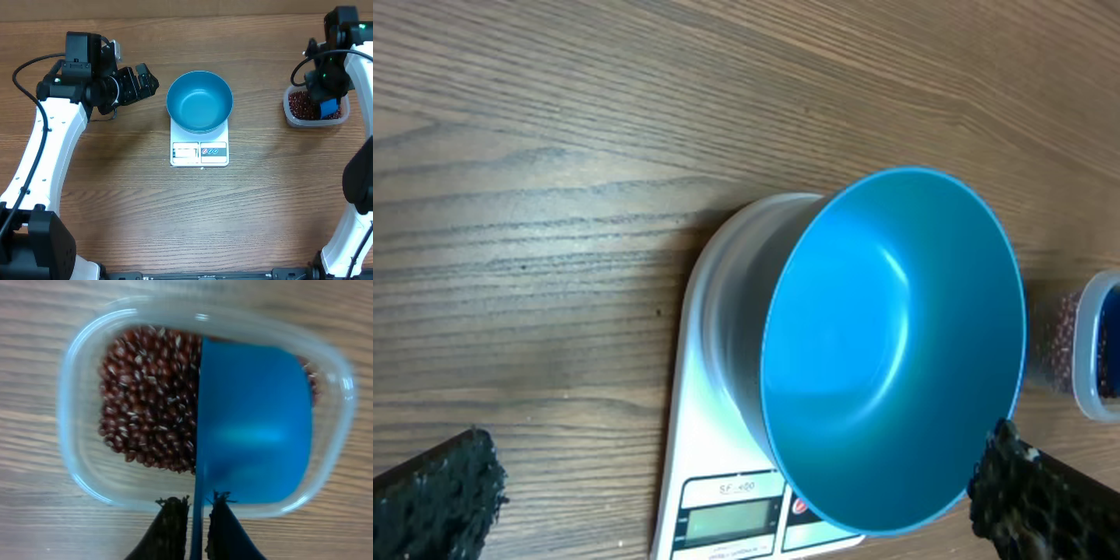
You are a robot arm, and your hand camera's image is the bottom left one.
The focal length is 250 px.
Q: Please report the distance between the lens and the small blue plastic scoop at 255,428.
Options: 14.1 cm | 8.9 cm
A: 14.1 cm
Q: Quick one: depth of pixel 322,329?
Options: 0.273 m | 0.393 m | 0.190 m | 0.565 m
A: 0.190 m
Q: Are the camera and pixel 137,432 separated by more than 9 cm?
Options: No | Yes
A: Yes
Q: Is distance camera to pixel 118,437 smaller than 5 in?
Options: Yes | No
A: No
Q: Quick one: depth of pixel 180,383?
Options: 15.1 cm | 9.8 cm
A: 15.1 cm
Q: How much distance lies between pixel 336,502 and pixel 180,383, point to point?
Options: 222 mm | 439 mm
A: 222 mm
